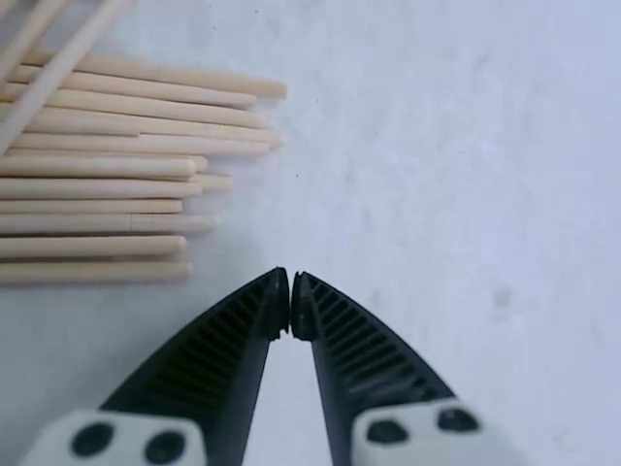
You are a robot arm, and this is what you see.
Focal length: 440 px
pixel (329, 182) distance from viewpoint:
160 mm
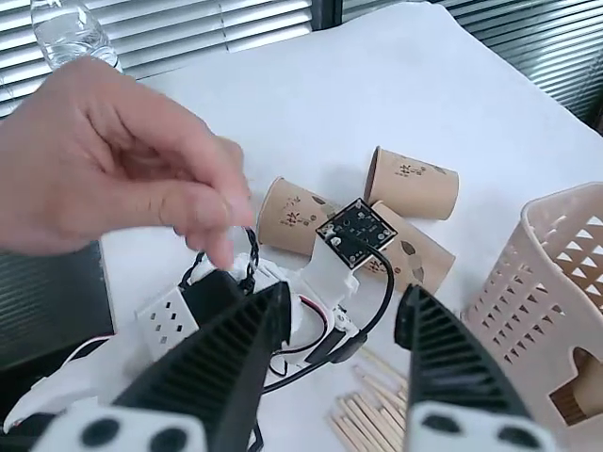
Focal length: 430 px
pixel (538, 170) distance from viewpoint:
496 mm
